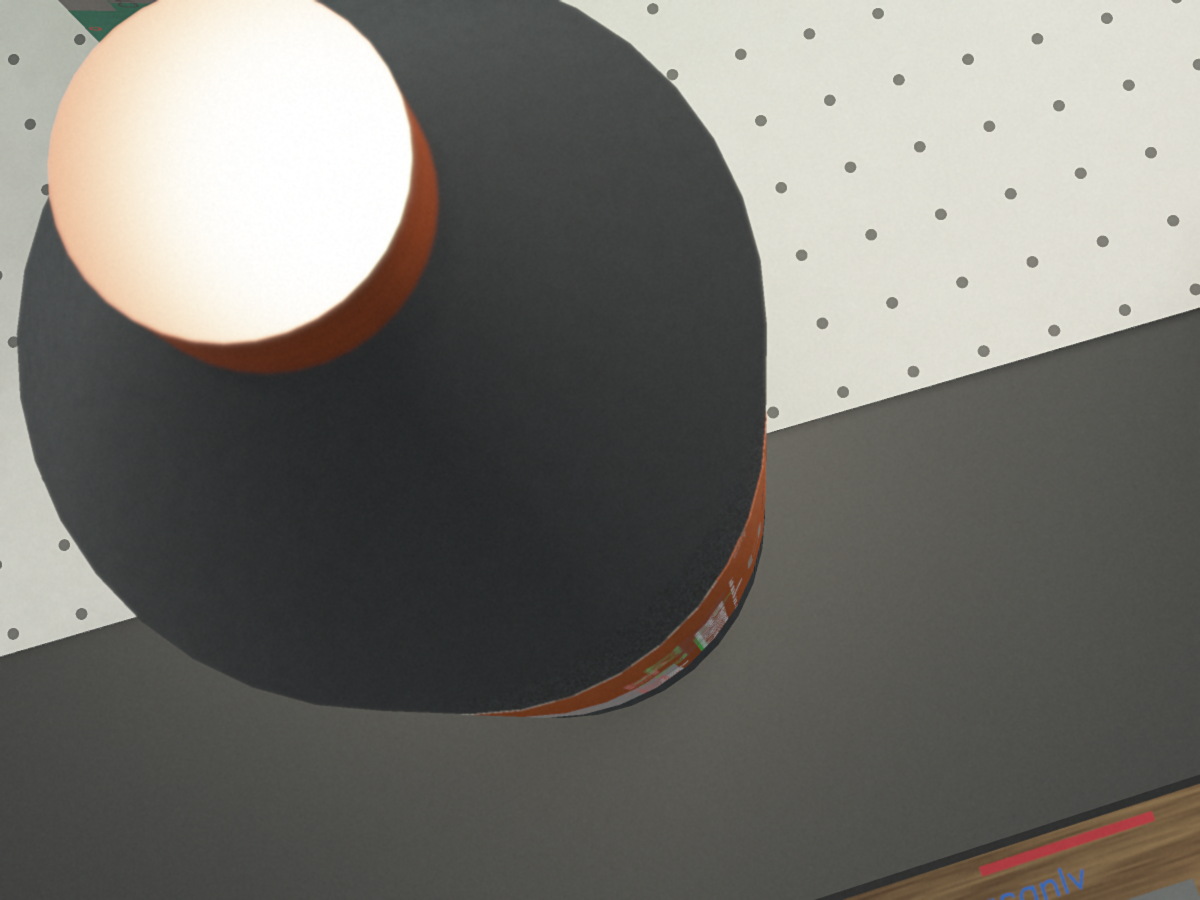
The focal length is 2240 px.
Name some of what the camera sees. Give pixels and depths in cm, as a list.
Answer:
- bottle (400, 352): 20.5 cm

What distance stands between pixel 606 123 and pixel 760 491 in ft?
0.405

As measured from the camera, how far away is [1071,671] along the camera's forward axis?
481mm

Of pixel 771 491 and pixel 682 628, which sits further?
pixel 771 491

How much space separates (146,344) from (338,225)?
0.124ft

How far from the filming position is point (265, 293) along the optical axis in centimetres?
18.1

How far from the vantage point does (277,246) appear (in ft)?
0.597

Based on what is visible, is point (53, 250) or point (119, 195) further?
point (53, 250)

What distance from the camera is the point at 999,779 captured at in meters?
0.479

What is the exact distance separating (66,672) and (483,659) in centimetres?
27.1

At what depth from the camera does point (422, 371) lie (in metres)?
0.209

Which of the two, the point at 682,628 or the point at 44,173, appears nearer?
the point at 682,628

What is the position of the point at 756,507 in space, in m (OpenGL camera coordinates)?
(0.025, -0.009, -0.354)

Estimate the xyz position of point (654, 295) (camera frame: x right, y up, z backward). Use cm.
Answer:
(0.6, 1.6, -23.6)

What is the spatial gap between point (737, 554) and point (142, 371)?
148 mm

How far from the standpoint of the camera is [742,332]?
25.3 centimetres

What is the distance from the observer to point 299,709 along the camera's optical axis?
1.613 ft

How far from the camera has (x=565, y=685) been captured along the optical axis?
0.297 metres
